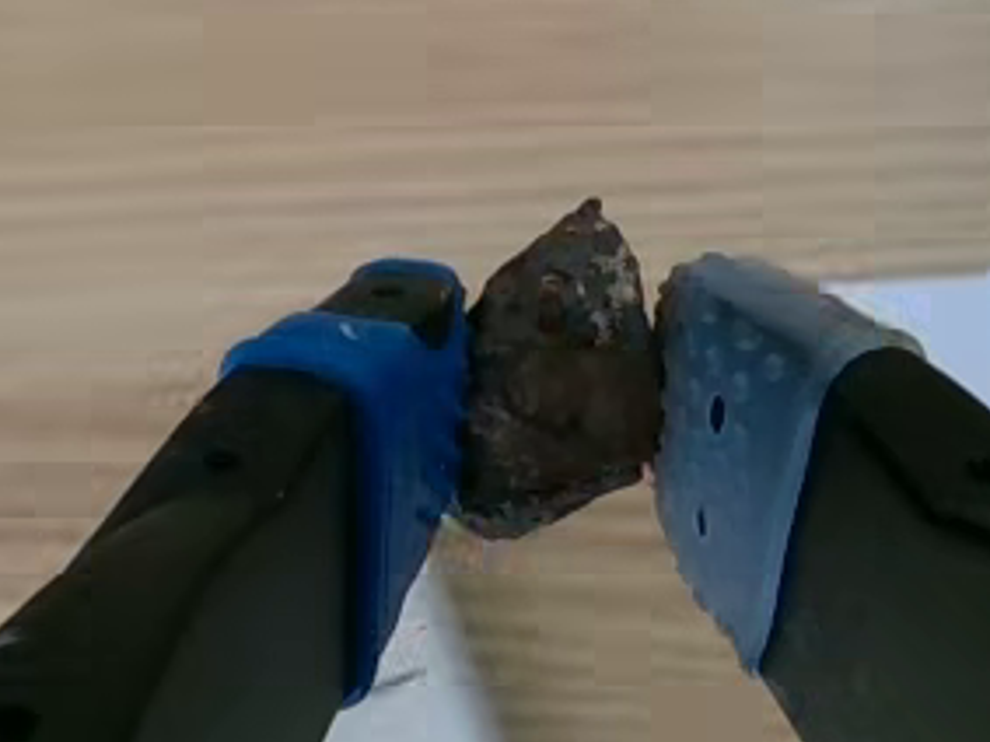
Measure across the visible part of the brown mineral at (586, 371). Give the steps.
Physical span ≈ 1.8 cm
Edges: (470, 363), (655, 377)
Apparent span = √((655 - 470)² + (377 - 363)²) = 186 px
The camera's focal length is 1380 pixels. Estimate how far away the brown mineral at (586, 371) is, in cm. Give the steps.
Depth = focal length · physical span / apparent span = 1380 · 1.8 / 186 = 13.4 cm
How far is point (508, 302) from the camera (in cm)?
13.4
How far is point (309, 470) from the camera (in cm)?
10.2
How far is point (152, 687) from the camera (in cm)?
7.6
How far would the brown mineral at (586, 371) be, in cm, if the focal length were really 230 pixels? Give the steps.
Depth = focal length · physical span / apparent span = 230 · 1.8 / 186 = 2.2 cm
